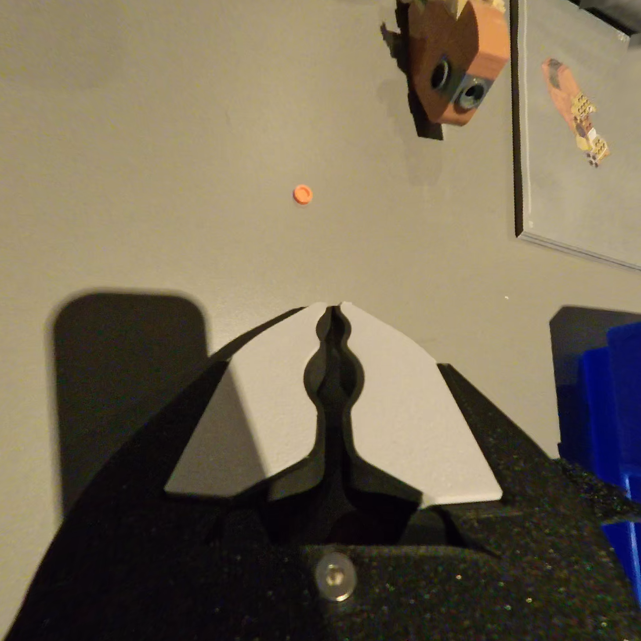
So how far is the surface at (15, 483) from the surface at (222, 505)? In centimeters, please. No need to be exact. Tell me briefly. The distance is about 9 centimeters.
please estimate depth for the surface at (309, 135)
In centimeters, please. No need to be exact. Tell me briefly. About 17 centimeters from the camera.
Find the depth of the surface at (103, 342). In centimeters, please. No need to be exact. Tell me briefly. About 13 centimeters from the camera.
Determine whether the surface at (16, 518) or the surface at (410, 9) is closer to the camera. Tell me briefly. The surface at (16, 518), I think.
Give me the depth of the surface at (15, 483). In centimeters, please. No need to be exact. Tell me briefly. Estimated at 11 centimeters.
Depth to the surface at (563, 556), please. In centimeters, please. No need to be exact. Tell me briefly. Somewhere near 5 centimeters.
